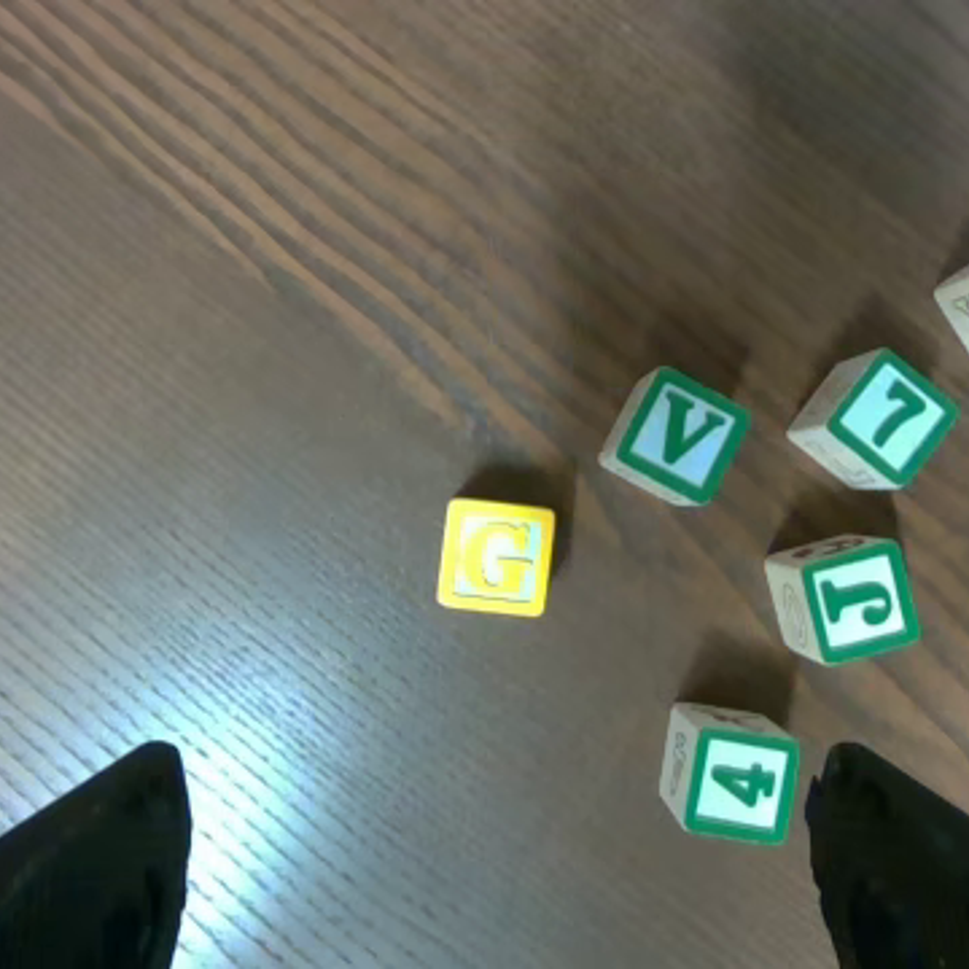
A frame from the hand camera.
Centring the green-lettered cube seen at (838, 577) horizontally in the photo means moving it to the left.
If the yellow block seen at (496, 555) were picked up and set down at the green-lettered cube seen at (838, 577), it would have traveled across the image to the right.
